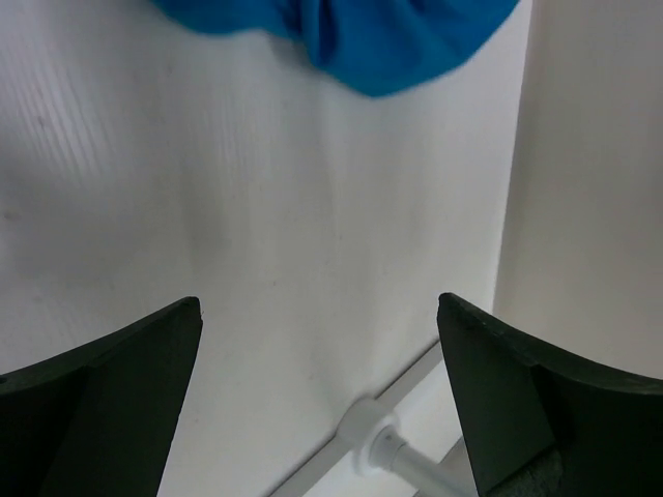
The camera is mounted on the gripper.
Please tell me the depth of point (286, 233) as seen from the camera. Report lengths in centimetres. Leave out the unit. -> 24.0
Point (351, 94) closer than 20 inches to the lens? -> Yep
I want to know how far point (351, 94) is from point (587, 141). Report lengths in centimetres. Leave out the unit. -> 33.7
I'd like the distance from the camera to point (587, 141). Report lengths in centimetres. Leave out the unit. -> 44.9
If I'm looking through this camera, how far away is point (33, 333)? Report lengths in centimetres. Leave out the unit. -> 15.7
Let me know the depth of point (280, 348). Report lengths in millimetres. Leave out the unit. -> 260
